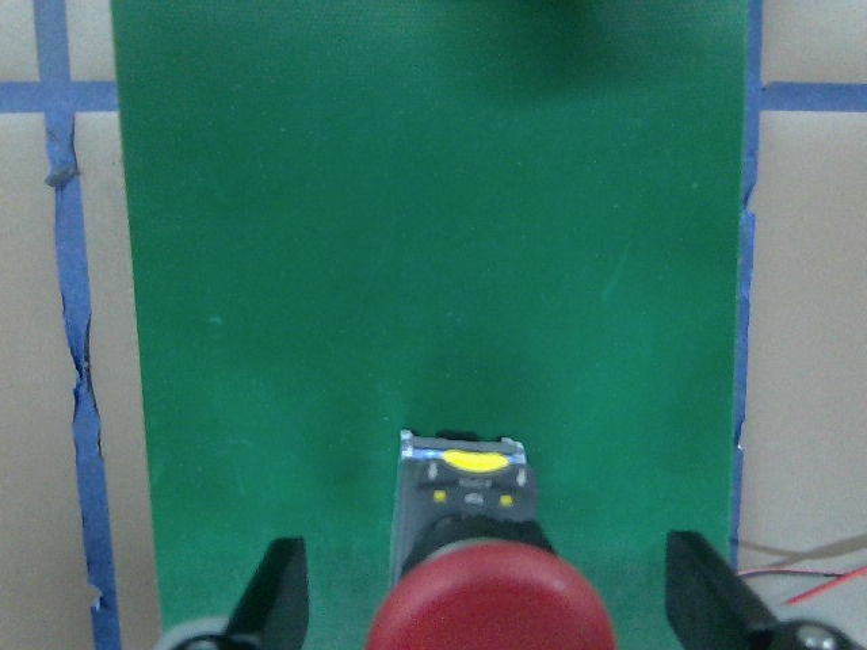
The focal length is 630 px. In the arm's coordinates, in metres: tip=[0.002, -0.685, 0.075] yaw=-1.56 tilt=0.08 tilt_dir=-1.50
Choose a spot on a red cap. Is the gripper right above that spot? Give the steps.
Red cap: pixel (485, 605)
Going straight down, the gripper lands at: (483, 556)
Gap right in the picture ≈ -0.006 m
Gap up in the picture ≈ 0.009 m, after correcting for the viewing angle (in raw pixels, the point is below the landing spot)
Picture right, in the arm's axes = (cos(yaw), sin(yaw)) = (cos(-1.56), sin(-1.56)) = (0.011, -1.000)
Picture up, in the arm's axes = (-sin(yaw), cos(yaw)) = (1.000, 0.011)
Move = gap right × picture right + gap up × picture up = -0.006 × (0.011, -1.000) + 0.009 × (1.000, 0.011) = (0.009, 0.006) m
Target = tip + move = (0.002, -0.685) + (0.009, 0.006) = (0.011, -0.679) m
Length of the move = √(0.009² + 0.006²) = 0.011 m
Lined up (within 0.02 m)? 0.011 < 0.02, so yes
